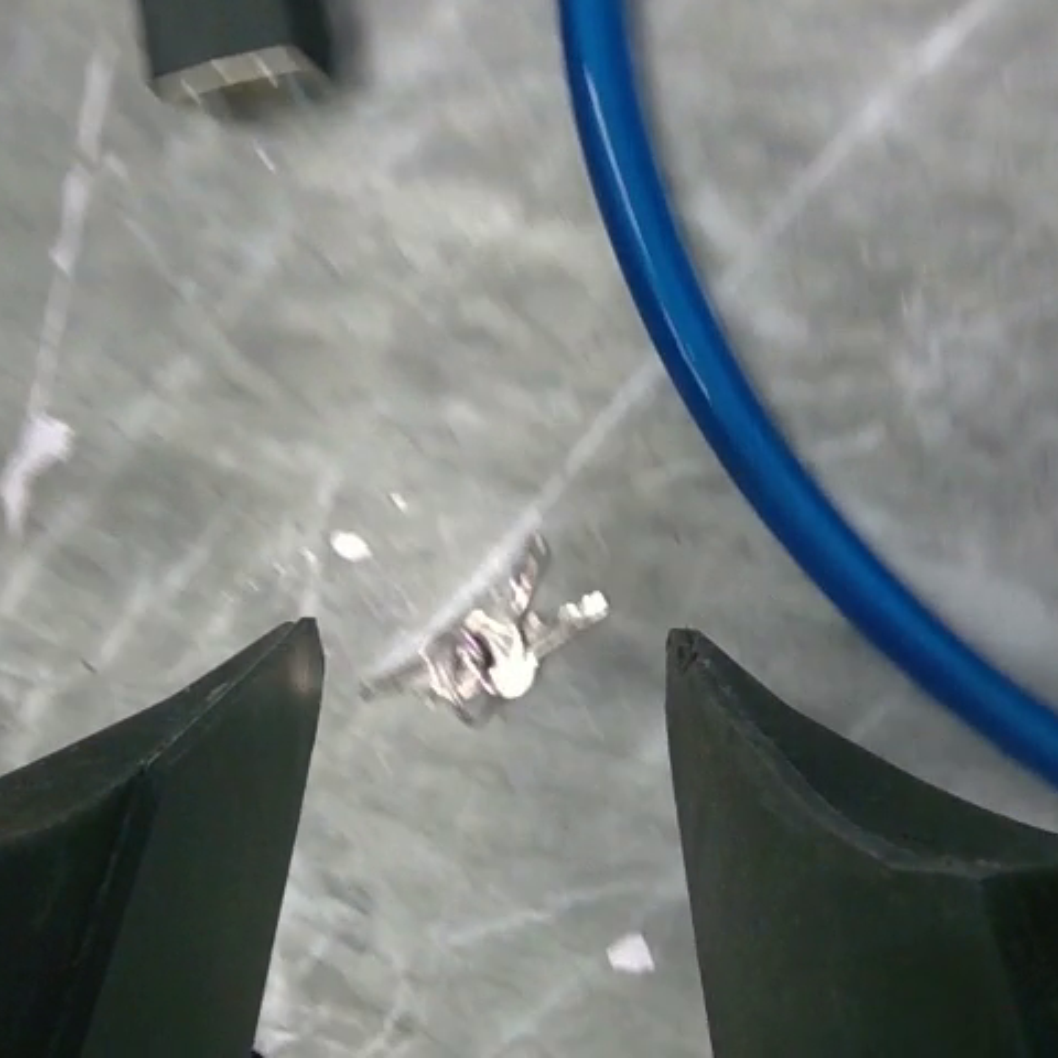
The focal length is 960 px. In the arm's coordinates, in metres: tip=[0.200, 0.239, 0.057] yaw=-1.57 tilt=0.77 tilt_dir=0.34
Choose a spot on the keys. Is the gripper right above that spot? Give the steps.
Keys: pixel (499, 655)
Spot straight below the gripper: (570, 581)
Offset right in the image ≈ -0.015 m
Offset up in the image ≈ -0.017 m
Image right, in the arm's axes = (cos(yaw), sin(yaw)) = (cos(-1.57), sin(-1.57)) = (0.001, -1.000)
Image up, in the arm's axes = (-sin(yaw), cos(yaw)) = (1.000, 0.001)
Move = offset right · image right + offset up · image up = -0.015 · (0.001, -1.000) + (-0.017) · (1.000, 0.001) = (-0.017, 0.015) m
Goal = tip + move = (0.200, 0.239) + (-0.017, 0.015) = (0.183, 0.254) m
Length of the move = √((-0.017)² + 0.015²) = 0.023 m
Lined up (within 0.02 m)? 0.023 ≥ 0.02, so no
